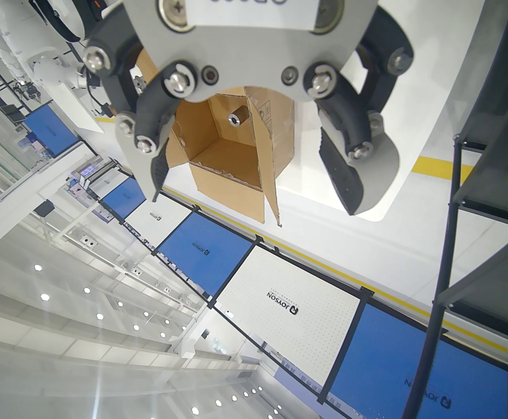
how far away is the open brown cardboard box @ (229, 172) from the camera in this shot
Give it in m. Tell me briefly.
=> 0.55 m, roughly.
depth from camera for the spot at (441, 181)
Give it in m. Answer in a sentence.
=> Its depth is about 0.90 m.
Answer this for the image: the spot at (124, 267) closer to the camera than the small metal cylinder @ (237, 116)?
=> No.
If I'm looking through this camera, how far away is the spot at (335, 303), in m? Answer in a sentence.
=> The depth is 2.05 m.
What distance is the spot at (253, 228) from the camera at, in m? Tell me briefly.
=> Roughly 2.77 m from the viewpoint.
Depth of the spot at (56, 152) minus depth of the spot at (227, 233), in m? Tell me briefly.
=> Close to 1.81 m.
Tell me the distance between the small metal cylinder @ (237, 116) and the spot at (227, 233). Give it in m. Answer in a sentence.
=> I get 2.66 m.
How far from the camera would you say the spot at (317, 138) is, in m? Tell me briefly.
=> 0.47 m.
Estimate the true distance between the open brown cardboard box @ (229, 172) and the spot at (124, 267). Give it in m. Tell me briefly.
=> Estimated: 7.17 m.
